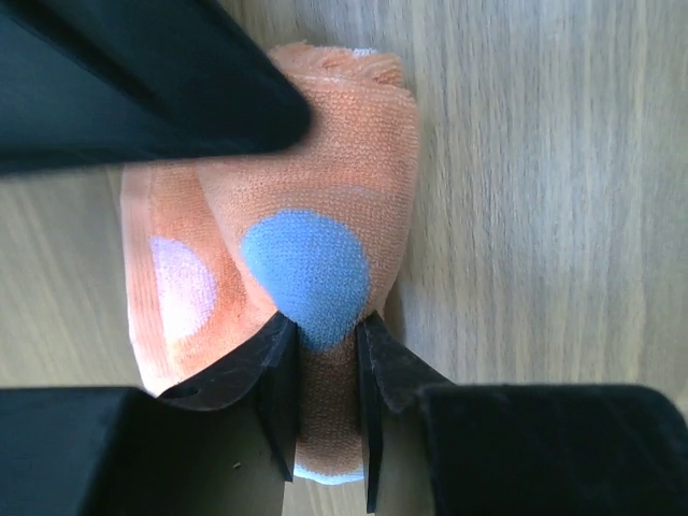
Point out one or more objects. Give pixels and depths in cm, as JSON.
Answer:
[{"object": "orange towel", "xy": [355, 141], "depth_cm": 11.5}]

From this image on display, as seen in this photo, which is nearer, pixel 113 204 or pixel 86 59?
pixel 86 59

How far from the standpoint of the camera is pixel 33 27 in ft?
0.24

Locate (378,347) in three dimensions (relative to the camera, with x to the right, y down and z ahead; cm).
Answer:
(0.8, 2.0, 10.0)

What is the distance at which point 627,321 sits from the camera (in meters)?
0.15

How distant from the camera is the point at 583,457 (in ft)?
0.10

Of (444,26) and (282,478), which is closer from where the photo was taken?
(282,478)

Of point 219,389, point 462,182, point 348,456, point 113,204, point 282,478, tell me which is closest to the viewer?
point 219,389

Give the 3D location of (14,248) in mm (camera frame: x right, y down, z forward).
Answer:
(-158, -7, 197)

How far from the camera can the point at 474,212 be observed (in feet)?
0.49

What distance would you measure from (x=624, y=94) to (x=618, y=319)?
7.8cm

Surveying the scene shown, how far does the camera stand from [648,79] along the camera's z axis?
127 millimetres

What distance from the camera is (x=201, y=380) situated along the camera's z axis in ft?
0.27

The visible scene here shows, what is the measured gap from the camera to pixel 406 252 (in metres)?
0.16

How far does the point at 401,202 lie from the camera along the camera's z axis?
0.412 feet

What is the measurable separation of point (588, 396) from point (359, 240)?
3.45 inches

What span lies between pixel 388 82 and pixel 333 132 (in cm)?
2.6

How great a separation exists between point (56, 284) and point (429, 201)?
17.9 centimetres
